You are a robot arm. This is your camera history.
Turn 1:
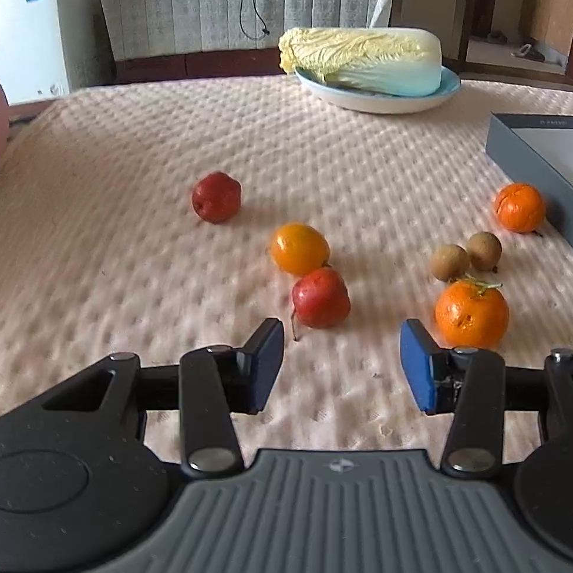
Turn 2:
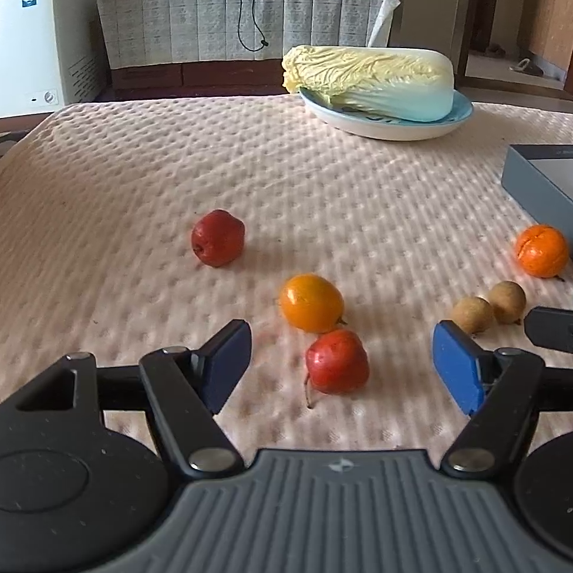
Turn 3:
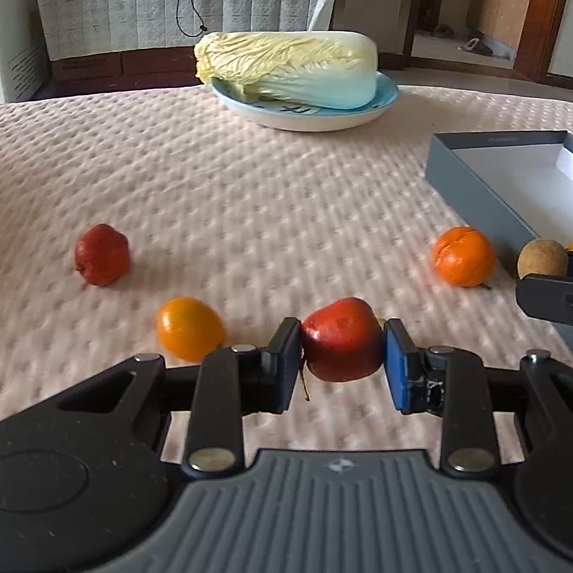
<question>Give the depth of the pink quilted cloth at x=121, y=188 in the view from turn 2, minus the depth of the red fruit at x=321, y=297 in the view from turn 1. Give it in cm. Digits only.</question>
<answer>12.2</answer>
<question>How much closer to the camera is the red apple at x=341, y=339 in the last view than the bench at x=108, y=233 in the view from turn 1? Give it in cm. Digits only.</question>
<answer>14.8</answer>
